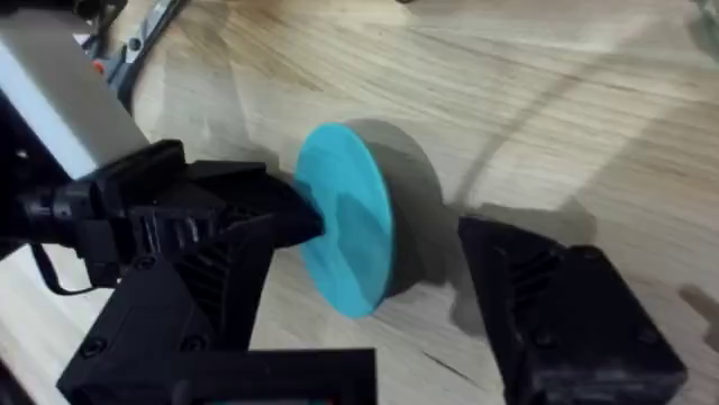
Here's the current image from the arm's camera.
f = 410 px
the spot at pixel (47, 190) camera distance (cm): 25
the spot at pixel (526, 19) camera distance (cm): 20
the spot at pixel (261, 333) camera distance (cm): 33
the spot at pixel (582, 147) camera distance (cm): 19
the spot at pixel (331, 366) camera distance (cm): 10
